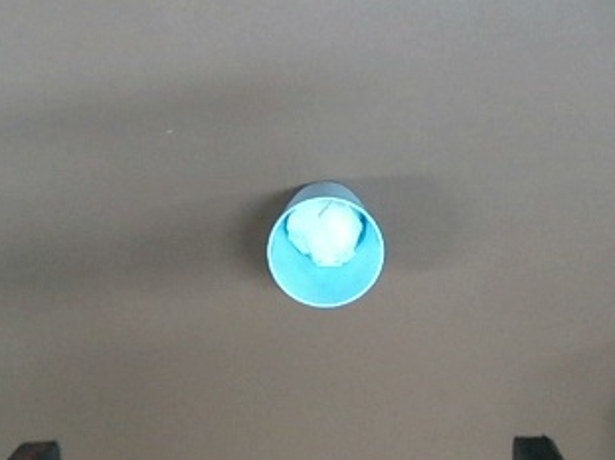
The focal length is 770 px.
From the look of it, the spot at (x=390, y=334) is sixty-one centimetres from the camera.
From the look of it, the spot at (x=445, y=162) is fifty-seven centimetres from the camera.
From the look of it, the spot at (x=117, y=4) is fifty-four centimetres from the camera.
From the look of it, the spot at (x=190, y=322) is sixty-one centimetres from the camera.
From the look of it, the spot at (x=370, y=166) is fifty-seven centimetres from the camera.
